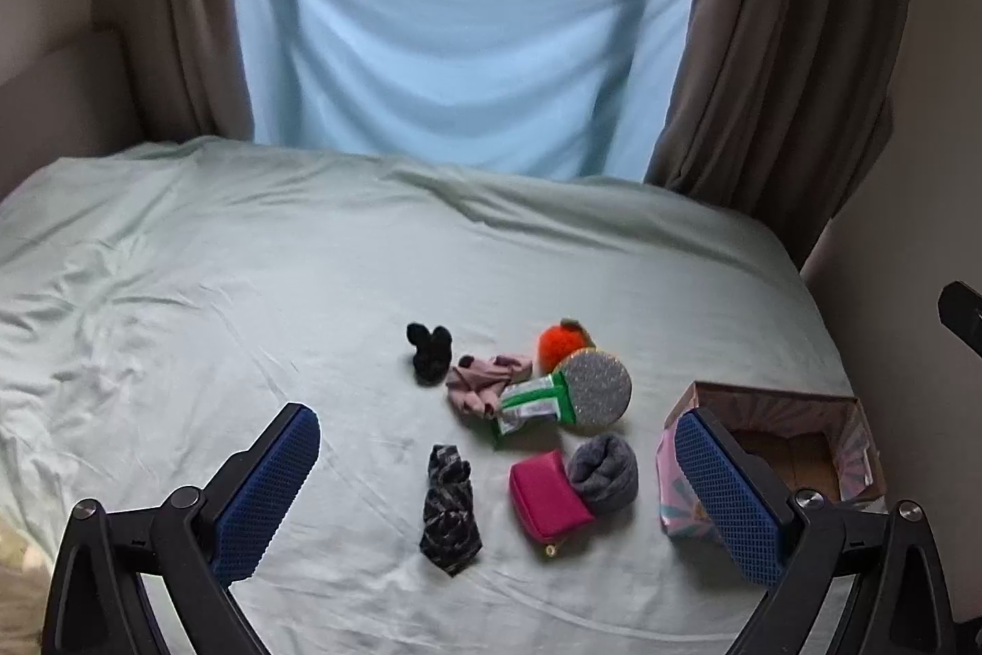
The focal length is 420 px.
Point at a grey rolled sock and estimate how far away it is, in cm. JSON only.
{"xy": [604, 473], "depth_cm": 40.7}
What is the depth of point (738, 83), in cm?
65.1
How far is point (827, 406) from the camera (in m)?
0.422
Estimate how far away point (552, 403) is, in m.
0.482
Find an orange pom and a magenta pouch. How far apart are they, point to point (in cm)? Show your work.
Orange pom: pixel (561, 342), depth ≈ 53.6 cm
Magenta pouch: pixel (549, 504), depth ≈ 40.0 cm
Difference across the image ≈ 16.0 cm
Depth difference = 53.6 − 40.0 = 13.6 cm
Distance = √(difference across the image² + depth difference²) = √(16.0² + 13.6²) = 21.0 cm
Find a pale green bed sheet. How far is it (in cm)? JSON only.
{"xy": [225, 280], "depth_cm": 62.9}
